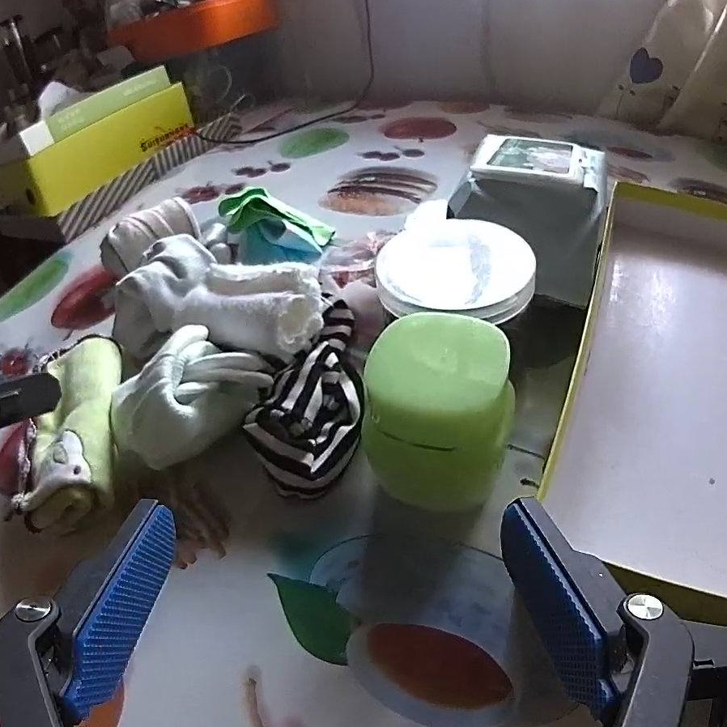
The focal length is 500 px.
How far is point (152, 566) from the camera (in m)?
0.099
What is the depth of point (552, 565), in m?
0.085
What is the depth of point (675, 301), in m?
0.242
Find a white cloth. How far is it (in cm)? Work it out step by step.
Pixel: (194, 393)
Edges: (148, 362), (221, 437)
Apparent size = √((221 - 148)² + (437 - 362)²) = 105 px
Actual size ≈ 4.5 cm
Distance = focal length × actual size / apparent size = 500 × 4.5 / 105 = 21.4 cm
